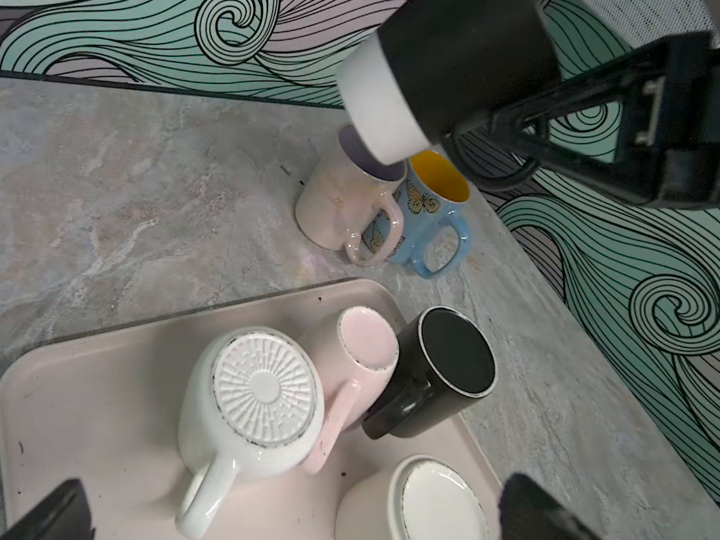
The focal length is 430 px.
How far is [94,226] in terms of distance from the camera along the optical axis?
0.372 metres

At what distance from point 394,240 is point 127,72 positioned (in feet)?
1.323

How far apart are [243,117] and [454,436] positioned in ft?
1.481

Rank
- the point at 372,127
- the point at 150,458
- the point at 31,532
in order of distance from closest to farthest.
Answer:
1. the point at 31,532
2. the point at 372,127
3. the point at 150,458

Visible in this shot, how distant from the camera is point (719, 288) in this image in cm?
66.4

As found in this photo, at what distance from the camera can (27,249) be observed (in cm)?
32.7

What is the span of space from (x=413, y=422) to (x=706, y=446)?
541mm

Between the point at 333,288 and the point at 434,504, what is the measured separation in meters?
0.224

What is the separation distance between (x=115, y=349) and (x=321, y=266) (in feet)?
0.784

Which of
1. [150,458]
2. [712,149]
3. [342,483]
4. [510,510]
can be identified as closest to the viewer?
[510,510]

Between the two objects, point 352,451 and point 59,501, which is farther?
point 352,451

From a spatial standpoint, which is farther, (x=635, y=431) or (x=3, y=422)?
(x=635, y=431)

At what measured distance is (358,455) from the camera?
1.283 ft

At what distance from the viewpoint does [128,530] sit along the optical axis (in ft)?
0.883

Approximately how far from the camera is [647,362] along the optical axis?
0.734m

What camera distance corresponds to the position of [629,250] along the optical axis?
2.393 ft

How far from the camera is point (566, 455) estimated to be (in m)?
0.533

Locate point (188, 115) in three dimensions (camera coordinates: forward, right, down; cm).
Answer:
(52.3, -22.3, -18.7)

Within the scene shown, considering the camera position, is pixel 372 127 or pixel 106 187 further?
pixel 106 187

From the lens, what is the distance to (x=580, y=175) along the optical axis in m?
0.222

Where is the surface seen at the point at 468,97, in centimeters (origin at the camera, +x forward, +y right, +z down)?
(23.7, 5.5, -8.6)

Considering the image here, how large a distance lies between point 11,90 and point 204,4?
0.808 ft

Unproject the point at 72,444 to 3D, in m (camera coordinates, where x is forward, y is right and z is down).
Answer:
(0.274, -0.198, 0.112)
